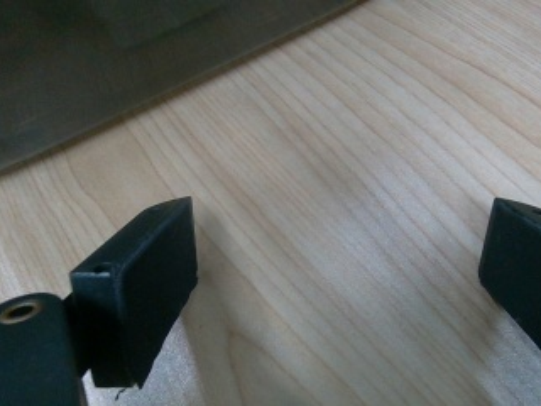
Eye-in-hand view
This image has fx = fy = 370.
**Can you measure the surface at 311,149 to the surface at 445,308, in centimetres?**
It's about 6.2 centimetres.

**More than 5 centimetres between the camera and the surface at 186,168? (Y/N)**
Y

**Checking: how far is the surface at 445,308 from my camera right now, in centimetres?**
I'd say 9.3 centimetres.

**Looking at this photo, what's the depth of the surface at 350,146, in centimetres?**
It's about 12.0 centimetres away.

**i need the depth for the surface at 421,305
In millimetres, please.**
The surface at 421,305 sits about 94 millimetres away.

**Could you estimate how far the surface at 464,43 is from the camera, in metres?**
Its depth is about 0.138 metres.

